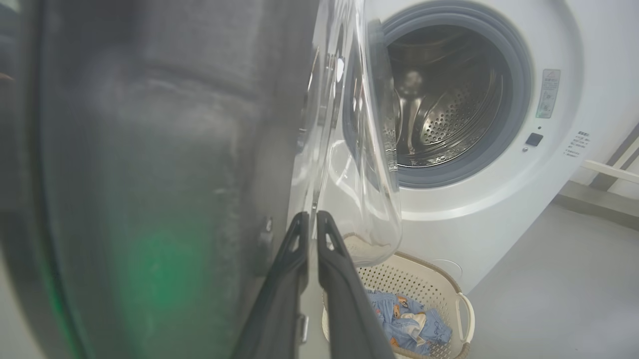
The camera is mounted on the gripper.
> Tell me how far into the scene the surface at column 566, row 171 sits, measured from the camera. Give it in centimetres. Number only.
44.4
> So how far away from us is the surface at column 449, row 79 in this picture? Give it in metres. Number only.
0.444
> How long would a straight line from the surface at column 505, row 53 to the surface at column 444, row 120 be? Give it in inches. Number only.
5.7
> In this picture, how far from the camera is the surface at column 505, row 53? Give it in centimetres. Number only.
38.4
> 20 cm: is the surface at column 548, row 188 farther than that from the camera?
yes
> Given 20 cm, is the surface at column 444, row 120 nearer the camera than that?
no
